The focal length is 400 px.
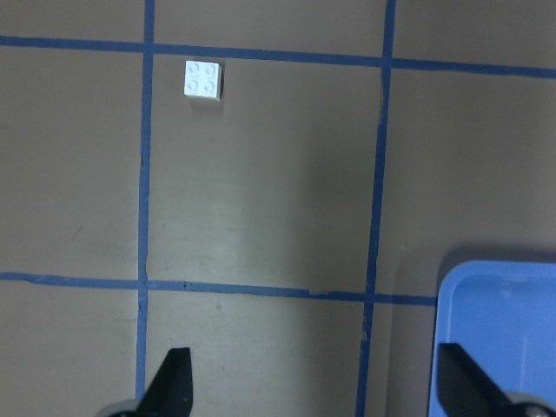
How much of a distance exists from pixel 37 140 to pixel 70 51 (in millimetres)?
97

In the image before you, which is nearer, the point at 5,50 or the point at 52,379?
the point at 5,50

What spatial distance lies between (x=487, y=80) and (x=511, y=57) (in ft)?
0.106

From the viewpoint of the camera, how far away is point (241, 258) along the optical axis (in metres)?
0.426

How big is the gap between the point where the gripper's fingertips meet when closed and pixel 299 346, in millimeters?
289

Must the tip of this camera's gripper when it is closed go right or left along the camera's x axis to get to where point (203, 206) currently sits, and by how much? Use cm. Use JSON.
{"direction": "left", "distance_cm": 9.2}

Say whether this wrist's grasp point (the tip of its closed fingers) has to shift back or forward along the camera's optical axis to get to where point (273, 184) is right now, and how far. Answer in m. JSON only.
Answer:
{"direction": "forward", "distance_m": 0.259}

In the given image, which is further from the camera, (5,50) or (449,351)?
(5,50)

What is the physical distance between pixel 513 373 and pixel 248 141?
37.9 cm

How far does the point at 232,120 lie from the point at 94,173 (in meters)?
0.154

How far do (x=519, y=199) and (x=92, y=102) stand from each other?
45.2cm

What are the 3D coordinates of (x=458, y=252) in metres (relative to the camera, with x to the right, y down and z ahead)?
(0.187, 0.044, 0.425)

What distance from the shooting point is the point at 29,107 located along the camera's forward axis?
0.412 m

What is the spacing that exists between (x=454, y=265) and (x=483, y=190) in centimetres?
8.3

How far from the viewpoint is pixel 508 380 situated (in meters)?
0.434

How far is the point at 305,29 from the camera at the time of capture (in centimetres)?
40.4

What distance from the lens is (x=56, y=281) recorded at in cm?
42.9

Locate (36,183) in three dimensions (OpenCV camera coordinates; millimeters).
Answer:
(-254, -28, 419)

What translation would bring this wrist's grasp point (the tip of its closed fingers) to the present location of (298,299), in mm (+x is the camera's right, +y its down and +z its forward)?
(7, 38, 270)

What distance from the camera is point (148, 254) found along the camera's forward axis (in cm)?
42.6

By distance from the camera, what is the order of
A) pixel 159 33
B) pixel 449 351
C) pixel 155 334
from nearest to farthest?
pixel 449 351
pixel 159 33
pixel 155 334

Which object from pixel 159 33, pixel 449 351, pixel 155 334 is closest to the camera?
pixel 449 351

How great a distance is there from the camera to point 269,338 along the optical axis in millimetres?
434

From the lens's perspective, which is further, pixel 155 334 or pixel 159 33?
pixel 155 334

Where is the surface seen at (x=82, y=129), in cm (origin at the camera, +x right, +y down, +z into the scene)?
(-20.4, -8.3, 41.4)

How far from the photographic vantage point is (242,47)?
0.405 m

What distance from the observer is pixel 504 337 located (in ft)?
1.410
